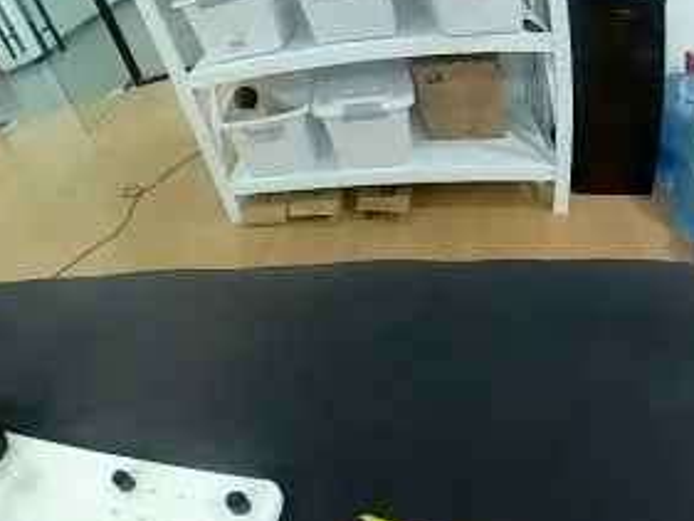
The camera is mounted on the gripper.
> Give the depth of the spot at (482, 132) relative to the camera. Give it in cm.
168.3 cm
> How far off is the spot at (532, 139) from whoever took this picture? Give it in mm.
1686 mm
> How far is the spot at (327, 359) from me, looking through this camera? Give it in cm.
35.0 cm
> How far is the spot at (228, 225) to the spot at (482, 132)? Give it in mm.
970 mm
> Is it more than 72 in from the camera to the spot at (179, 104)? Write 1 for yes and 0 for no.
1
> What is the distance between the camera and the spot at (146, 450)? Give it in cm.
30.8 cm
